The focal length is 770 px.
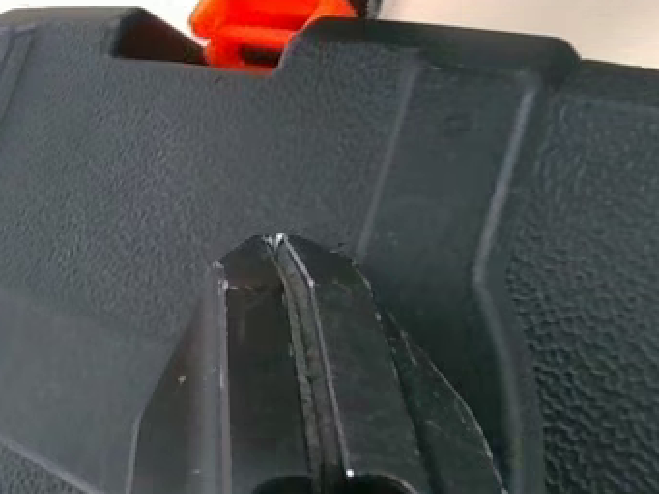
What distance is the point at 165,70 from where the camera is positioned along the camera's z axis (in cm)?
13.2

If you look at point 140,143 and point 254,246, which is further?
point 140,143

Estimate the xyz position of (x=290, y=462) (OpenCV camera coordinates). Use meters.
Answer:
(-0.003, 0.017, 0.060)

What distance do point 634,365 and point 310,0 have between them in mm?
78

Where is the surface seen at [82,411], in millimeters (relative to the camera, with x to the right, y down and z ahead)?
(-38, 26, 116)

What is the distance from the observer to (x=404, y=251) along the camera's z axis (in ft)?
0.356

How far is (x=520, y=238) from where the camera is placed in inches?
3.90

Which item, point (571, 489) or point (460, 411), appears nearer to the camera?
point (460, 411)

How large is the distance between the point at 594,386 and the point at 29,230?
0.096 m

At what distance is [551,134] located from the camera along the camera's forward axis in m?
0.102

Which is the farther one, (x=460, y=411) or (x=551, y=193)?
(x=551, y=193)

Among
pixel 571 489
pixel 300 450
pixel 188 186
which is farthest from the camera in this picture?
pixel 188 186

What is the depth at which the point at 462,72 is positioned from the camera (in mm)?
104

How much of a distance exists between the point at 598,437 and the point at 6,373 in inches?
3.62

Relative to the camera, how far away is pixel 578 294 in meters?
0.096

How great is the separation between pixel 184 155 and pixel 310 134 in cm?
2.2

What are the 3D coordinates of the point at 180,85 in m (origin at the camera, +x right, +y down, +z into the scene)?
(-0.025, -0.028, 0.129)

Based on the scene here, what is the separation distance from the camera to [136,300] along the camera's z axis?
0.119 m

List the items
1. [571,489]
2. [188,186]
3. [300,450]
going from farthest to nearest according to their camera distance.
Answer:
1. [188,186]
2. [571,489]
3. [300,450]

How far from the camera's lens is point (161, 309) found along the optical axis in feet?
0.383

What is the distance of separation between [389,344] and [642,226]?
3.9 centimetres

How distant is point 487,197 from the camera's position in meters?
0.101
